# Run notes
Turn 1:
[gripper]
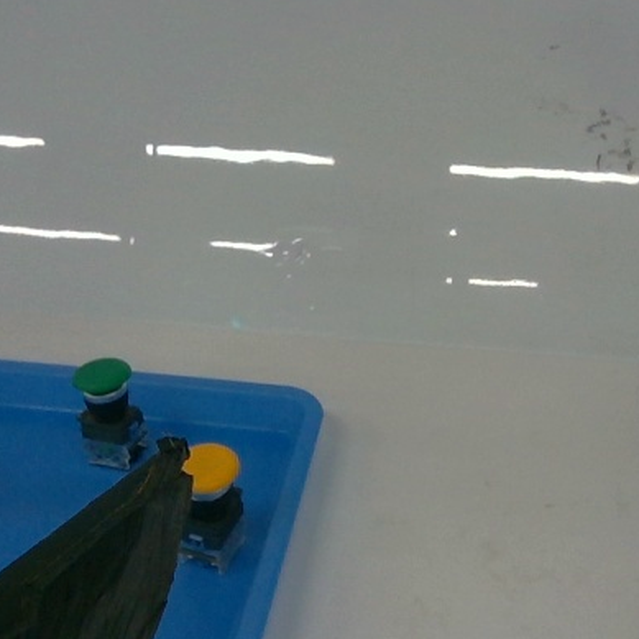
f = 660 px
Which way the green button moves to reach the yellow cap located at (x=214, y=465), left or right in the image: right.
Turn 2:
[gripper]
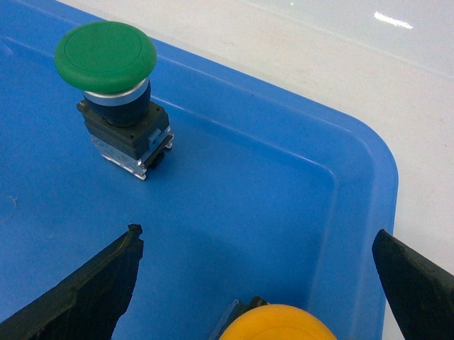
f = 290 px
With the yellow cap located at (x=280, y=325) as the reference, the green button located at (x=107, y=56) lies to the left in the picture.
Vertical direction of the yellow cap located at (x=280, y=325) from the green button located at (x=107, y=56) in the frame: down
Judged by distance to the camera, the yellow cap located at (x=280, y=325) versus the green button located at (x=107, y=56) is closer.
